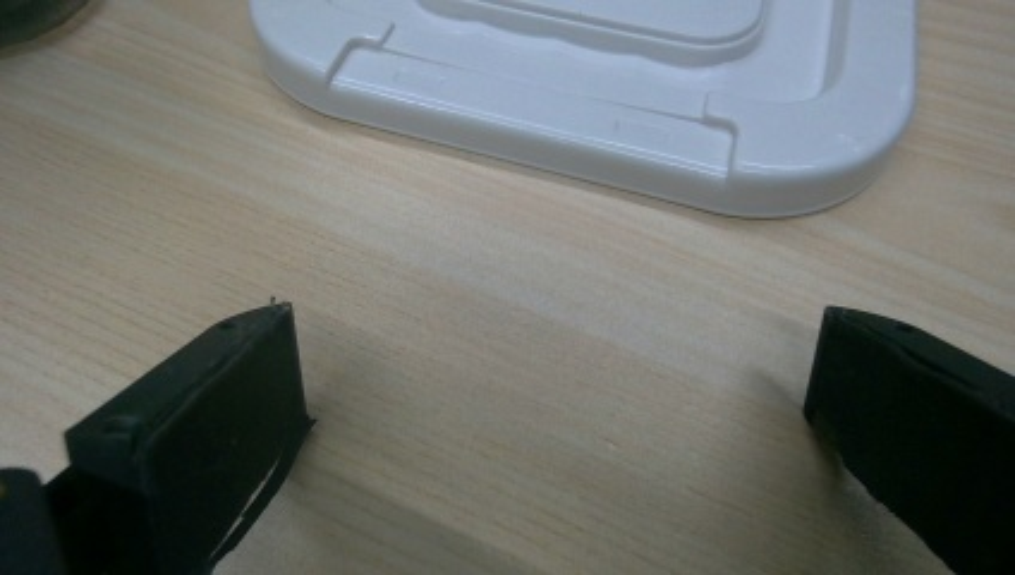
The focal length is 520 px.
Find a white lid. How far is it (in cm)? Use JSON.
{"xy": [724, 106], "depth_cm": 11.5}
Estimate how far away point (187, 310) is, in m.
0.107
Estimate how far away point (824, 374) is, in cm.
8.0
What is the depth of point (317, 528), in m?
0.088
